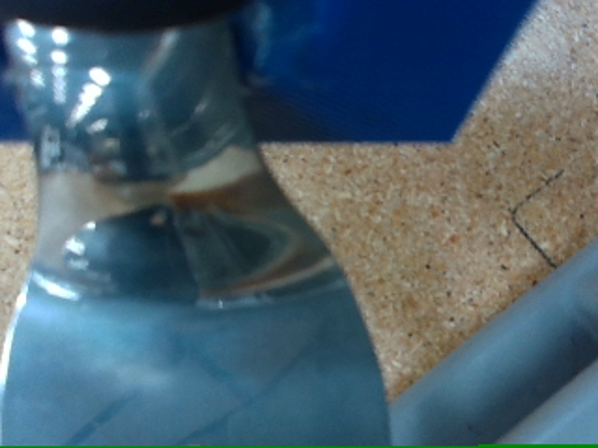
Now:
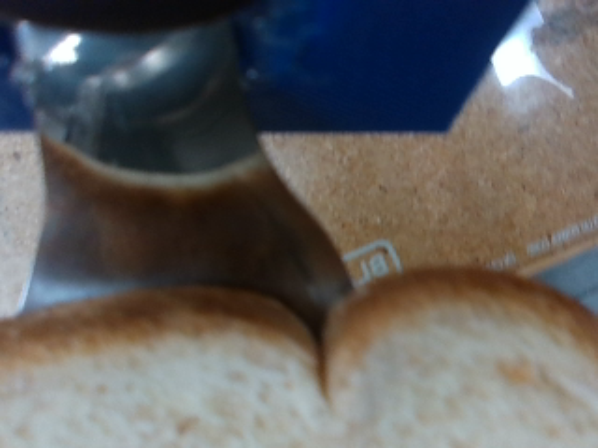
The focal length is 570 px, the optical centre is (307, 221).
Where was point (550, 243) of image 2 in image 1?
out of view
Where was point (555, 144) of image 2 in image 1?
out of view
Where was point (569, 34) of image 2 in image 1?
out of view
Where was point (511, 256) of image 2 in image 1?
out of view
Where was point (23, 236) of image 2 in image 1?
out of view
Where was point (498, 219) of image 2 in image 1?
out of view
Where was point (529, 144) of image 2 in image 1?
out of view
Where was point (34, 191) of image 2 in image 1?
out of view
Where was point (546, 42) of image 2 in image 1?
out of view
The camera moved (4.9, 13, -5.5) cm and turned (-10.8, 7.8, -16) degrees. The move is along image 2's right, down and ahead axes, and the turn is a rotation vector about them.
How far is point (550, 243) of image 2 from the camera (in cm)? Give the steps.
In image 1: out of view, so can't triangulate
Estimated depth ≈ 20.4 cm
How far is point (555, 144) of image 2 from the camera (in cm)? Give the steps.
In image 1: out of view, so can't triangulate
Estimated depth ≈ 20.1 cm
